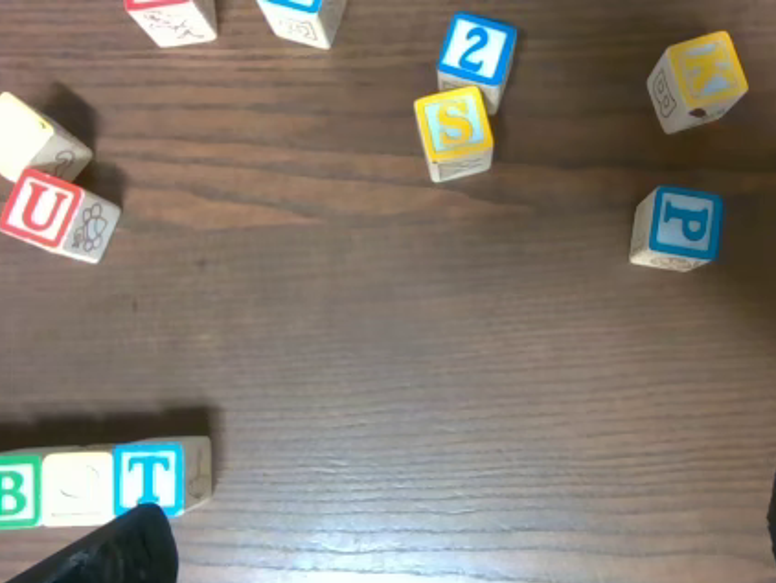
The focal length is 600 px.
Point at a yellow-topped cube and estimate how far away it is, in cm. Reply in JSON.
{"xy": [451, 111], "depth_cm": 26.2}
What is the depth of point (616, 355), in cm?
28.5
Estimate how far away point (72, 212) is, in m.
0.258
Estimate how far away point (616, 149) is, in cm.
29.2
